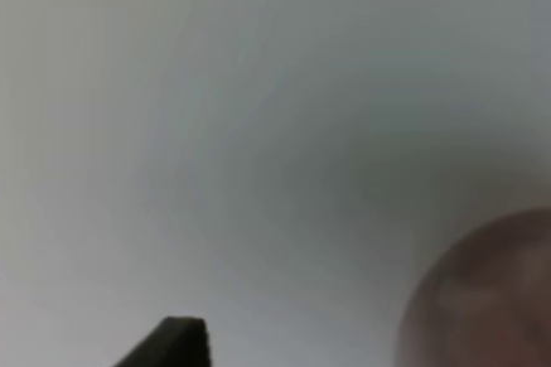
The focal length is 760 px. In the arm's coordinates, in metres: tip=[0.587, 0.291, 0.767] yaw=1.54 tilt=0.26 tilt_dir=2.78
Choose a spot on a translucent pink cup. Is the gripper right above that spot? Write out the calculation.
Translucent pink cup: at (521, 326)
Going straight down, the gripper lands at: (377, 270)
Error right in the image ≈ 0.030 m
Error up in the image ≈ -0.013 m
Image right, in the arm's axes = (cos(yaw), sin(yaw)) = (cos(1.54), sin(1.54)) = (0.031, 1.000)
Image up, in the arm's axes = (-sin(yaw), cos(yaw)) = (-1.000, 0.031)
Move = error right × image right + error up × image up = 0.030 × (0.031, 1.000) + (-0.013) × (-1.000, 0.031) = (0.014, 0.030) m
New position = tip + move = (0.587, 0.291) + (0.014, 0.030) = (0.601, 0.321) m
Distance to move = √(0.014² + 0.030²) = 0.033 m
Lined up (within 0.02 m)? 0.033 ≥ 0.02, so no
